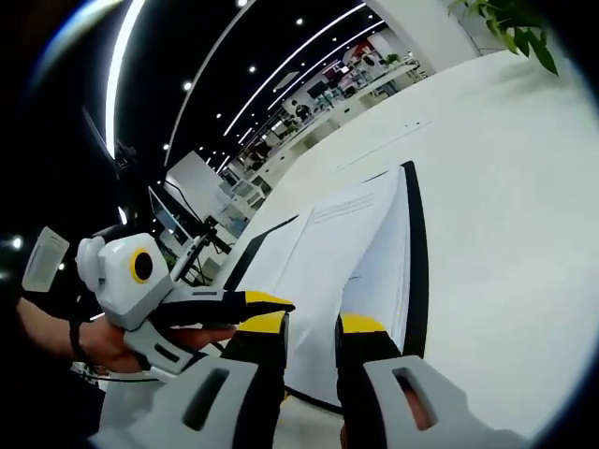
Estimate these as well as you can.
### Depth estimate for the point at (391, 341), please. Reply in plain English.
The camera is separated from the point at (391, 341) by 73 millimeters.

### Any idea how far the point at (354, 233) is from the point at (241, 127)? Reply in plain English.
The estimated distance from the point at (241, 127) to the point at (354, 233) is 6102 millimeters.

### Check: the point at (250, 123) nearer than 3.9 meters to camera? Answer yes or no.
No

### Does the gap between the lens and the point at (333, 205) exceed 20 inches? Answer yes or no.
No

